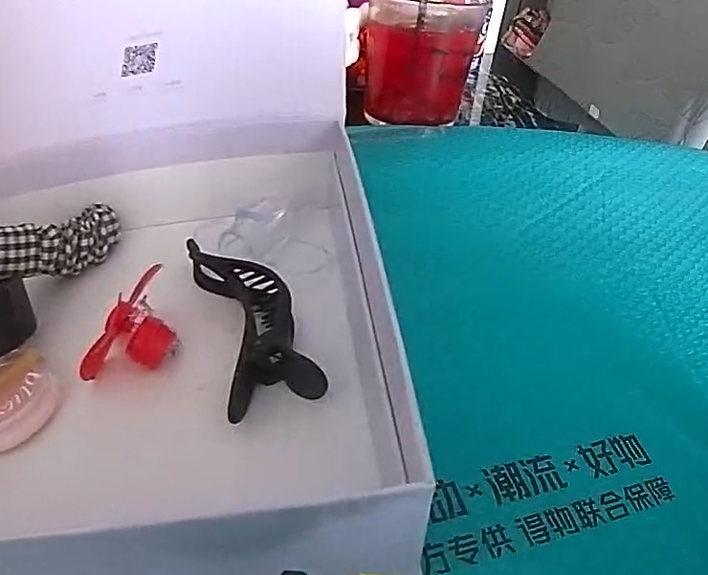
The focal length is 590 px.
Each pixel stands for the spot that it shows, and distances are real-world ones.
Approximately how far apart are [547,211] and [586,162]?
75mm

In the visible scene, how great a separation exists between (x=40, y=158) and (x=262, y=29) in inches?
5.25

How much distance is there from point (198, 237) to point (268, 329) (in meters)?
0.10

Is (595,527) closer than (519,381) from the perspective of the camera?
Yes

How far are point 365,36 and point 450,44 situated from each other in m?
0.06

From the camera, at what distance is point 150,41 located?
0.29 meters

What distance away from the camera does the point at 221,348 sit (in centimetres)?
24.3

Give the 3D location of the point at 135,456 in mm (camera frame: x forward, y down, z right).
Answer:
(200, 57, -83)

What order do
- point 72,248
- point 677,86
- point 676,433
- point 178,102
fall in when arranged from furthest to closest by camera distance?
1. point 677,86
2. point 178,102
3. point 72,248
4. point 676,433

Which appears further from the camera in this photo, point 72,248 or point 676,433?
point 72,248

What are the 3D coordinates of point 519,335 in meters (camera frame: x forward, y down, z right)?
(0.255, 0.021, 0.074)

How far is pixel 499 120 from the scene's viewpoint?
0.48m

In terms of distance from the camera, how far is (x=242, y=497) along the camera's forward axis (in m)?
0.19

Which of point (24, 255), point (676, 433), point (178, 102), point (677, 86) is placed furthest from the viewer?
point (677, 86)

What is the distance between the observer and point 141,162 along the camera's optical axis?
11.61 inches

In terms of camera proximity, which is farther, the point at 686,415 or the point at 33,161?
the point at 33,161

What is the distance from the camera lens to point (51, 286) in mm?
281

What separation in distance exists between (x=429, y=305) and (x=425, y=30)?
22.3cm

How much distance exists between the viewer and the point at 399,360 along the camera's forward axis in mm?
165

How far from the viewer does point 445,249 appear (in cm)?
30.5

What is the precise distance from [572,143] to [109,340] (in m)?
0.33

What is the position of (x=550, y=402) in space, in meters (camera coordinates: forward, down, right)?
(0.224, 0.046, 0.079)

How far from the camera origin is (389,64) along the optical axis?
1.351 ft
